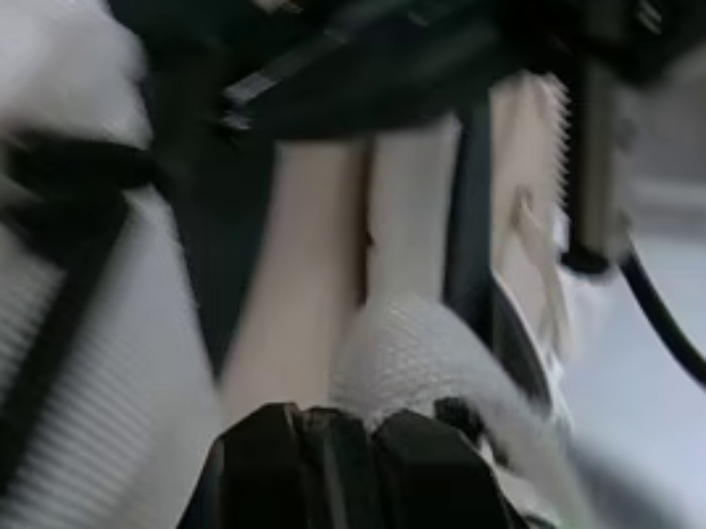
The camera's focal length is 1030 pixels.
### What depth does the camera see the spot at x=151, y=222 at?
around 123 mm

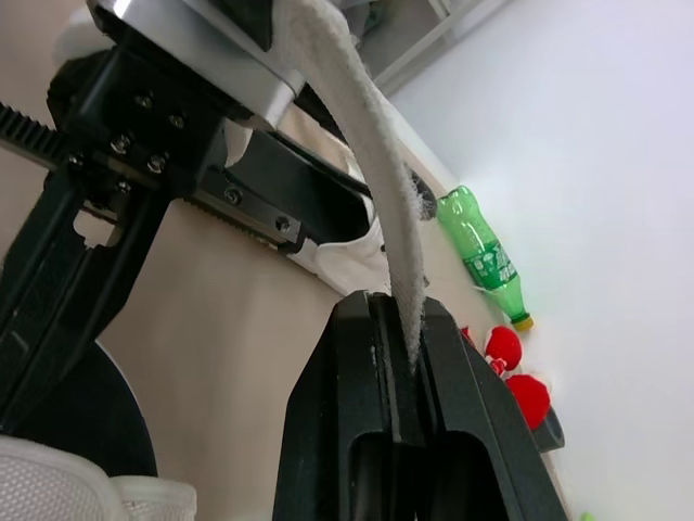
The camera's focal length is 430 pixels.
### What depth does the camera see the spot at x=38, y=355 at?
around 100 mm

